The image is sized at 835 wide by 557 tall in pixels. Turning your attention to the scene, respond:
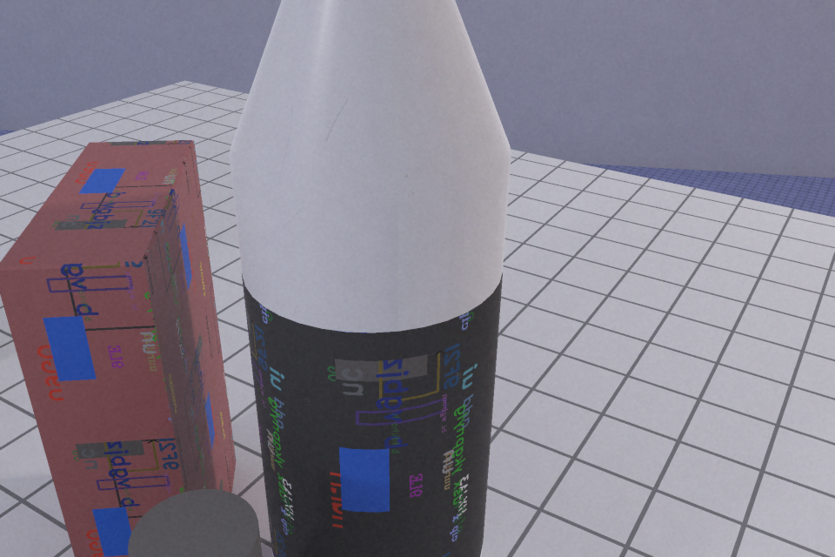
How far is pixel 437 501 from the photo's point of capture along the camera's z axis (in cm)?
23.6

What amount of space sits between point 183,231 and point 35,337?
0.216 feet

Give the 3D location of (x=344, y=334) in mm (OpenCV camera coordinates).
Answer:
(-19, 14, 201)

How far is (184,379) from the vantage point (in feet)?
0.855

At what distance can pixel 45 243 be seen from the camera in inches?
8.71

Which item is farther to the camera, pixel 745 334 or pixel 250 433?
pixel 745 334

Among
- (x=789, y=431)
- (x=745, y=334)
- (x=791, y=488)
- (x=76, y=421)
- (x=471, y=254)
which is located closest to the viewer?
(x=471, y=254)

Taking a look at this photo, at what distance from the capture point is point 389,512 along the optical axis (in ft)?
0.760

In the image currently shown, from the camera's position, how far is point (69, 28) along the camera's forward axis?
10.616 feet

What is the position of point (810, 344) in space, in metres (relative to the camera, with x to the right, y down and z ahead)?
(0.233, 0.039, 0.470)

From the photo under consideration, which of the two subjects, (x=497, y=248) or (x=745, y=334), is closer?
(x=497, y=248)

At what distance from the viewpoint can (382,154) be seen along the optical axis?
0.598 ft

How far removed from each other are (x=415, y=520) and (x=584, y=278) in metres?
0.330

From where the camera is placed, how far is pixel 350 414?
0.214m

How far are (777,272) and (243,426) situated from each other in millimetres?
375

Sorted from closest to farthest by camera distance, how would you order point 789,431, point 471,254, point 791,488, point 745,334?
point 471,254
point 791,488
point 789,431
point 745,334

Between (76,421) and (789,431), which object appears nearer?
(76,421)

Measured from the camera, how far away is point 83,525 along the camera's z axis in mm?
255

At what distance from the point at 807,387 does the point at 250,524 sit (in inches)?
13.77

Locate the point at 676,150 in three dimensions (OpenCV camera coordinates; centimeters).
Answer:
(102.8, -51.0, 314.9)

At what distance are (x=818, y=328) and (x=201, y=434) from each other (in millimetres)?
380

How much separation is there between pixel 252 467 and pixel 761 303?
33.7 centimetres

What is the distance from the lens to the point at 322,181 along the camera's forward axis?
0.603 ft
